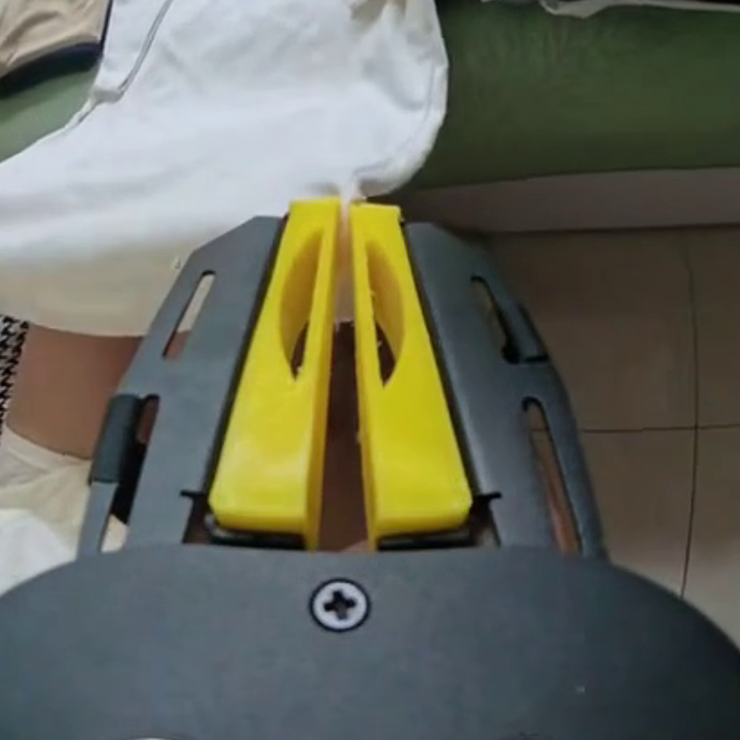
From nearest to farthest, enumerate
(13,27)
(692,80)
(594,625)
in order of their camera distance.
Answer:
(594,625) → (692,80) → (13,27)

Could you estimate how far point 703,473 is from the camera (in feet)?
2.160

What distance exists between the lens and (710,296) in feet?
2.181

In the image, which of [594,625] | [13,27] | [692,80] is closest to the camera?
[594,625]

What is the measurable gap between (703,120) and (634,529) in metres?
0.584

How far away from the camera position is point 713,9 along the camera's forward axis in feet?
0.849

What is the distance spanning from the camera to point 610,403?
0.715m

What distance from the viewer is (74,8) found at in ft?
1.634

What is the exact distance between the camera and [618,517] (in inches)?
27.49

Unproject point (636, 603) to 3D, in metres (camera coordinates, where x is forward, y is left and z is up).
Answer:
(0.054, -0.031, -0.030)

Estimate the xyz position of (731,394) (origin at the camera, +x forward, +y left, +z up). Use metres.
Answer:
(0.648, -0.529, -0.068)

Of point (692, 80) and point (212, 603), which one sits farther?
point (692, 80)

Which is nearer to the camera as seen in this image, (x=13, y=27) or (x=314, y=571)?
(x=314, y=571)

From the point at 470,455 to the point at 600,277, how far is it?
0.753 metres

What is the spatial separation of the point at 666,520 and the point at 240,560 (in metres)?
0.787

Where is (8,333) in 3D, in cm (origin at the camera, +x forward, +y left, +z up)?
(84.5, 70.4, 3.0)

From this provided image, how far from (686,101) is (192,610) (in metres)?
0.427

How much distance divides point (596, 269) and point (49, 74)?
35.17 inches

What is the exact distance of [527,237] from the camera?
77.5 centimetres

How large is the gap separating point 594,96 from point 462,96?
10.8cm

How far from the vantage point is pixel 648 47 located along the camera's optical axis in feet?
0.958

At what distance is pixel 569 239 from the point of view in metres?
0.750
